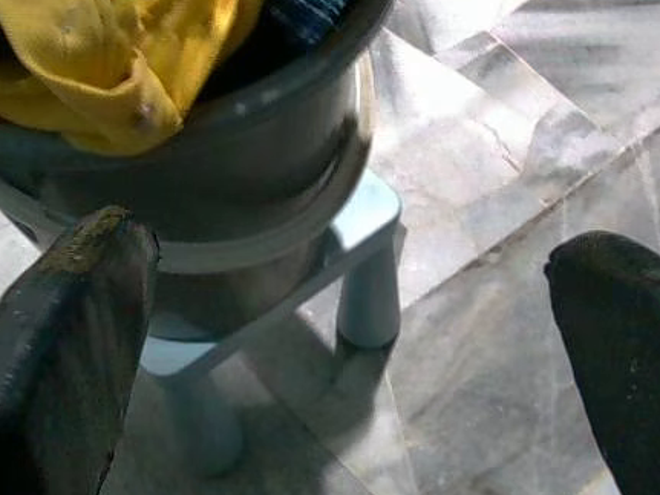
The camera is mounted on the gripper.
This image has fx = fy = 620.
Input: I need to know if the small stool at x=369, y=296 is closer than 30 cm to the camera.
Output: no
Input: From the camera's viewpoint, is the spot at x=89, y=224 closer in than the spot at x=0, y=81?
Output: yes
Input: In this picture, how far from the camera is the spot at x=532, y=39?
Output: approximately 103.2 cm
